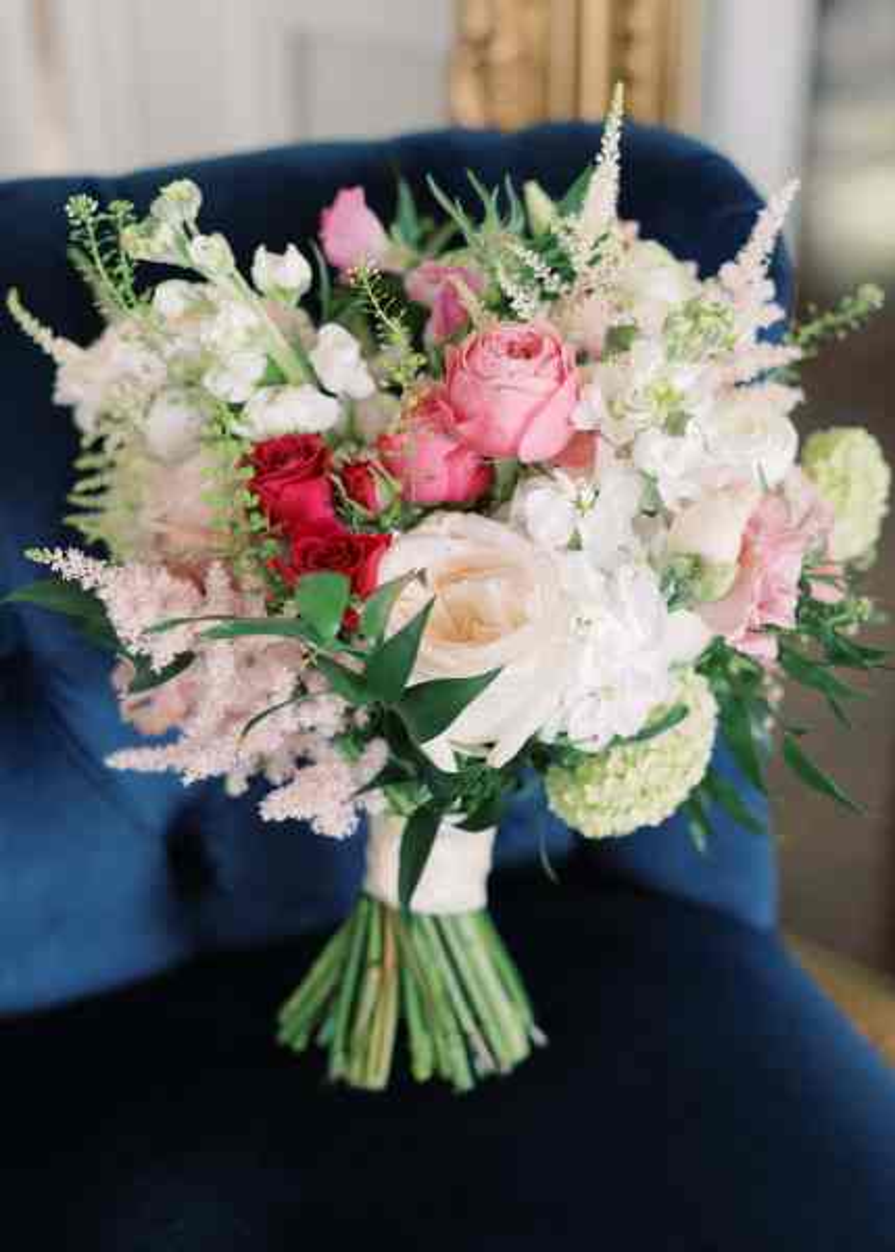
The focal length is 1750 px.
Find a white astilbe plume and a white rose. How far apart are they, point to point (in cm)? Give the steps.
White astilbe plume: at (603, 178), depth ≈ 65.1 cm
White rose: at (487, 627), depth ≈ 62.4 cm
Offset across the image ≈ 17.3 cm
Depth offset = 65.1 − 62.4 = 2.7 cm
Total distance = √(offset across the image² + depth offset²) = √(17.3² + 2.7²) = 17.5 cm
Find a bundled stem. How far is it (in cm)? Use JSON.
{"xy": [414, 998], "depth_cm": 80.9}
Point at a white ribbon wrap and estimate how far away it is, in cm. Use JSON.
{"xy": [441, 871], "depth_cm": 78.1}
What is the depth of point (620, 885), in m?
0.97
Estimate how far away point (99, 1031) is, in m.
0.86
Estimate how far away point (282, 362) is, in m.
0.67
